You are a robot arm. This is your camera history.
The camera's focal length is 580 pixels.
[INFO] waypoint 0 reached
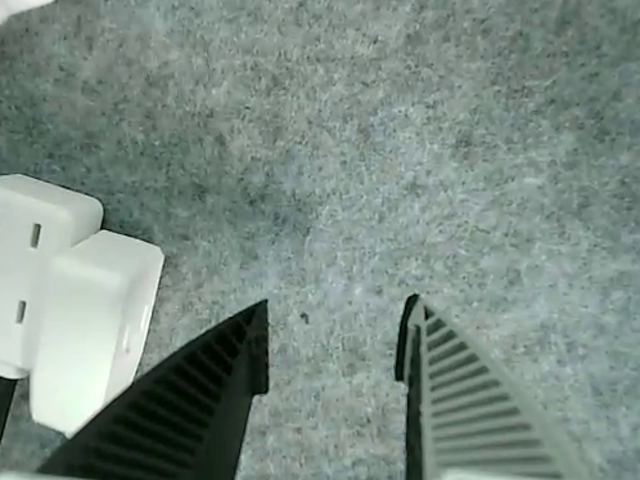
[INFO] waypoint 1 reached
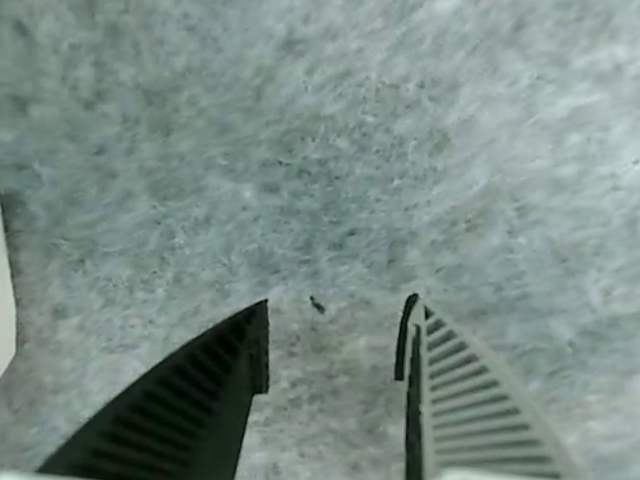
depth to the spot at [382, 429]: 15.0 centimetres
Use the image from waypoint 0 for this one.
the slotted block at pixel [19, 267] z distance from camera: 14.4 centimetres
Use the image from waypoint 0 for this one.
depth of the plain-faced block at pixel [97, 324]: 13.7 centimetres
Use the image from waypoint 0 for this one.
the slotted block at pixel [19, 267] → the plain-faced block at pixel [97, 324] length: 2.7 centimetres
